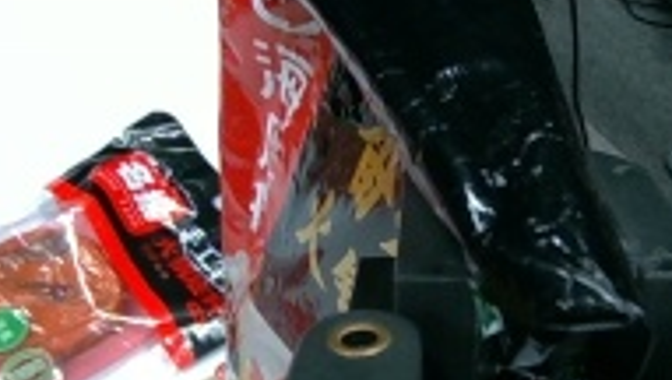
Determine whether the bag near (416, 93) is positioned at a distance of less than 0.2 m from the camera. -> yes
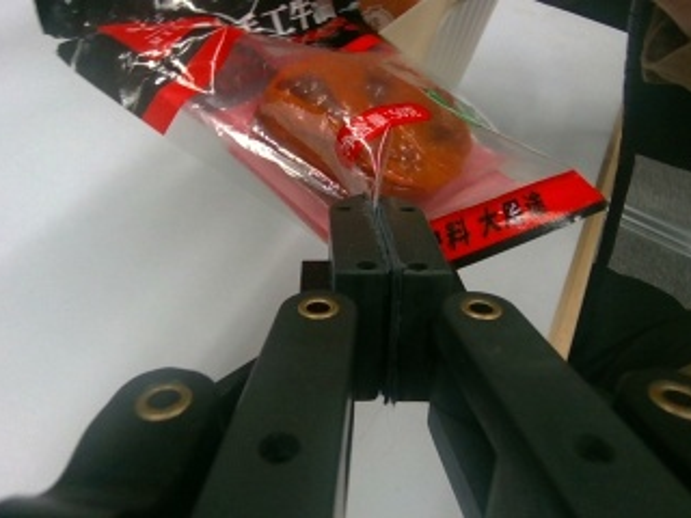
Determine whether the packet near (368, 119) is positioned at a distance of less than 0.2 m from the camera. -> yes
